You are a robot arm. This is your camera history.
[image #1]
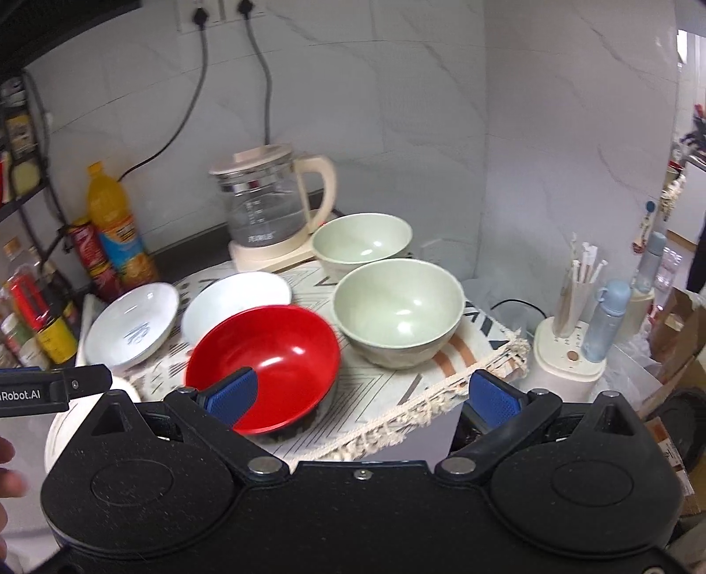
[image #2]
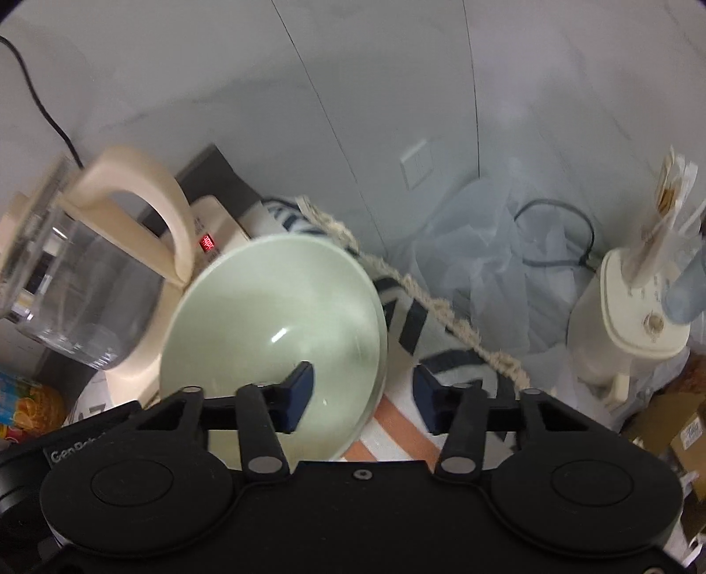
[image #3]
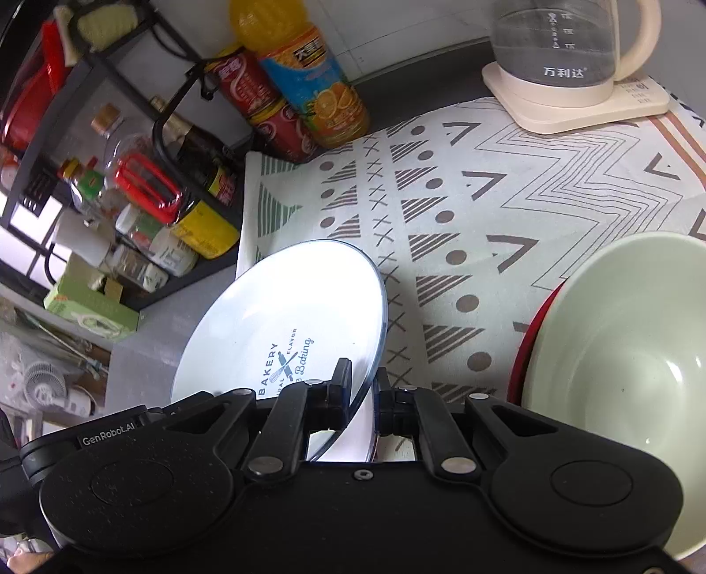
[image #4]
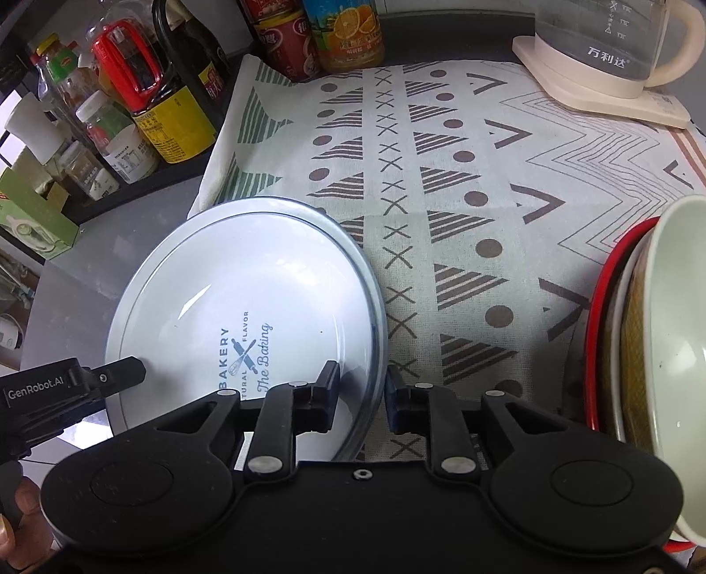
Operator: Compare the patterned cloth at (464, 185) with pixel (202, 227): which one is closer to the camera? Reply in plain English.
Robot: Of the patterned cloth at (464, 185) and pixel (202, 227), the camera is closer to pixel (202, 227).
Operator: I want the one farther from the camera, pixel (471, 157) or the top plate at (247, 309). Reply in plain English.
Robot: Checking pixel (471, 157) against the top plate at (247, 309), the farther from the camera turns out to be pixel (471, 157).
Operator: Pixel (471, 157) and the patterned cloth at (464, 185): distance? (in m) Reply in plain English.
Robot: Between pixel (471, 157) and the patterned cloth at (464, 185), the distance is 0.033 m.
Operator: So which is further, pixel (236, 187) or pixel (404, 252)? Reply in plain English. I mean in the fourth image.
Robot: Of pixel (236, 187) and pixel (404, 252), the one farther from the camera is pixel (236, 187).
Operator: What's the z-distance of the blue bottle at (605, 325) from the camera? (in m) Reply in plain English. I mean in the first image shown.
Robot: The blue bottle at (605, 325) is at a depth of 0.540 m.
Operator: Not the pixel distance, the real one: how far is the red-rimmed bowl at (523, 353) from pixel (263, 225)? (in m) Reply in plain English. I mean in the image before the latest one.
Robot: A straight line from the red-rimmed bowl at (523, 353) to pixel (263, 225) would be 0.304 m long.
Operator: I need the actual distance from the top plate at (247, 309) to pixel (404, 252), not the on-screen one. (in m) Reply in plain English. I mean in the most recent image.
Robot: The vector from the top plate at (247, 309) to pixel (404, 252) has a length of 0.104 m.
